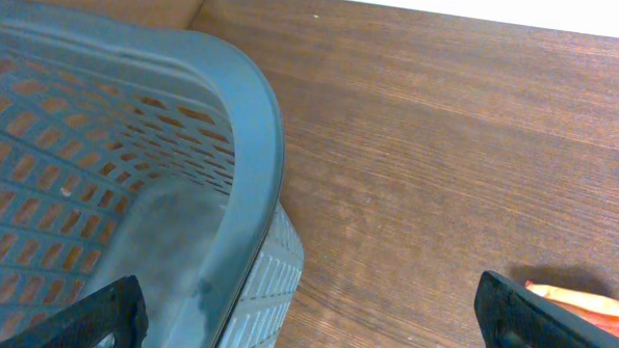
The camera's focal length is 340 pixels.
Are the camera and pixel column 154, row 295 separated by more than 31 inches? no
In this picture, how far from the camera is pixel column 250, row 180? Round it. 4 inches
How far into the scene is pixel column 386, row 130, counting from the camera? Round it. 17 inches
Distance, pixel column 314, row 299 to pixel column 349, row 229? Round it. 3 inches
